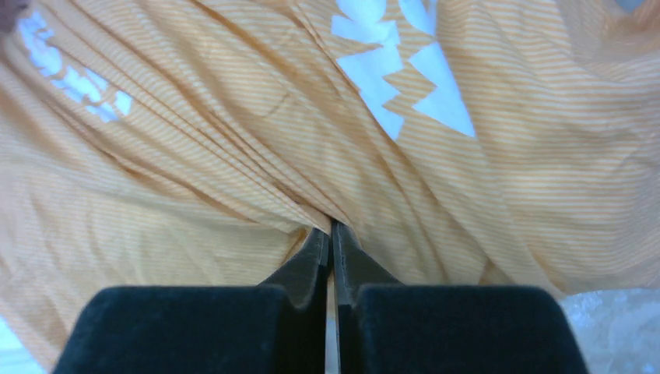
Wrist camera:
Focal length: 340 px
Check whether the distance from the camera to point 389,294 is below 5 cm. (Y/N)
Y
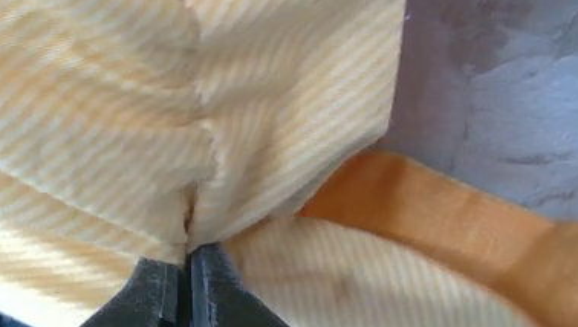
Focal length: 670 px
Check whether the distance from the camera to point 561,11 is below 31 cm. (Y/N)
Y
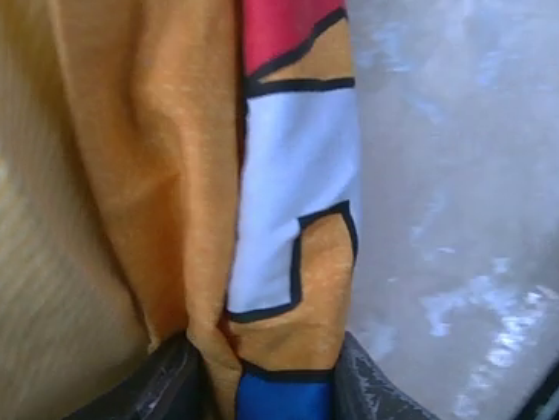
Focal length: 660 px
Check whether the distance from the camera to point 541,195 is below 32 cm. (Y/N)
Y
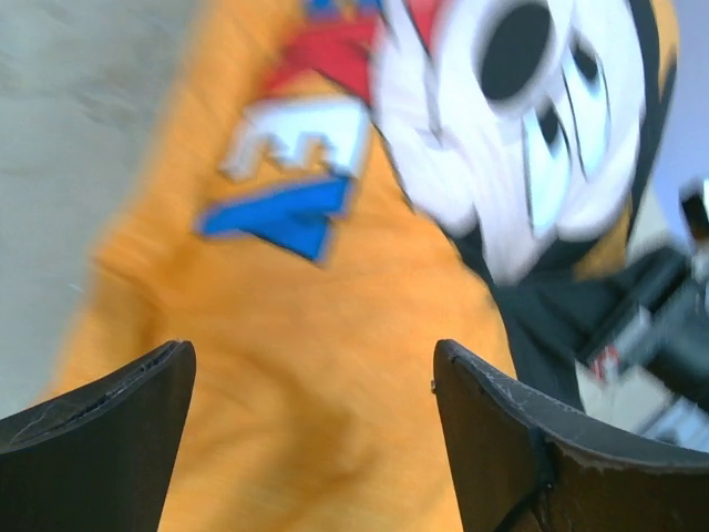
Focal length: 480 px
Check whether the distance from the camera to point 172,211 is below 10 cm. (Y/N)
N
